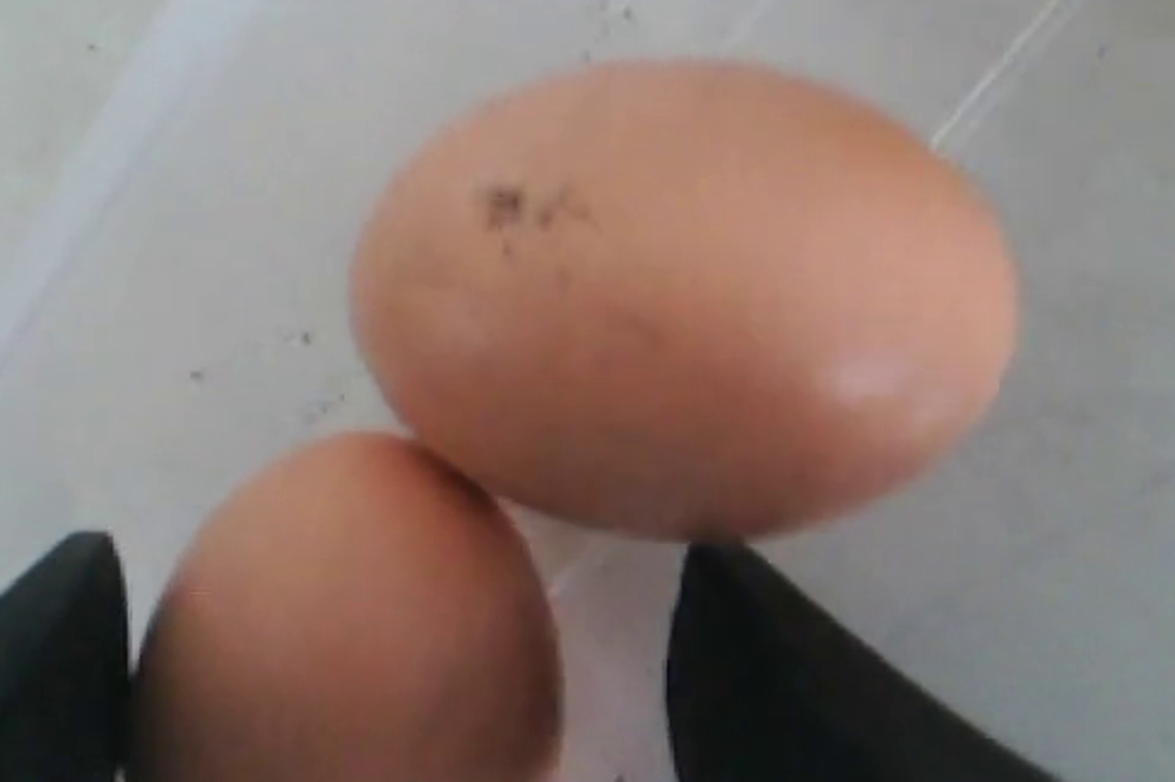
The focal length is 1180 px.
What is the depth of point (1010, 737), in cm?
11.6
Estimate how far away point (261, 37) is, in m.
0.158
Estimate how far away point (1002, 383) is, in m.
0.119
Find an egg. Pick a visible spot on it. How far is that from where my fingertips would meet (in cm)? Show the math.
Where the fingertips would meet: at (412, 617), depth ~ 12.0 cm
Egg: at (343, 754), depth ~ 9.5 cm
Forward = object depth - fingertip depth = 9.5 - 12.0 = -2.5 cm
Right of the fingertips ~ -0.5 cm
Down from the fingertips ~ 0.4 cm
Distance = sqrt(forward**2 + right**2 + down**2) = sqrt((-2.5)**2 + (-0.5)**2 + 0.4**2) = 2.6 cm
